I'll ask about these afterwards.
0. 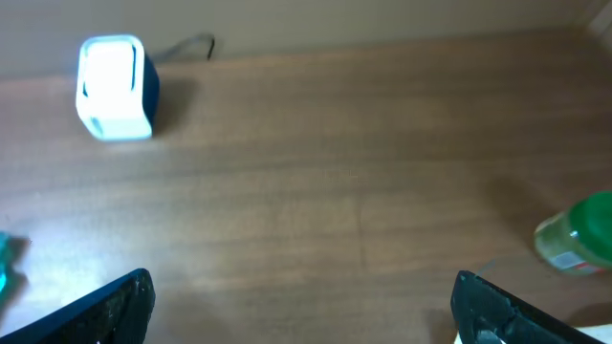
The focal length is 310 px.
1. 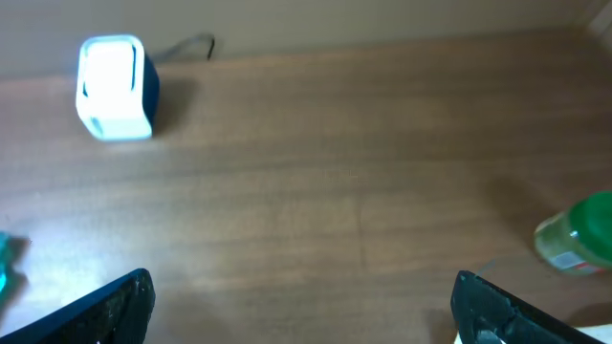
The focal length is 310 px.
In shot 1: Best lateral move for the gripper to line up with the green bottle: right.
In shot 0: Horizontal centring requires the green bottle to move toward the left.
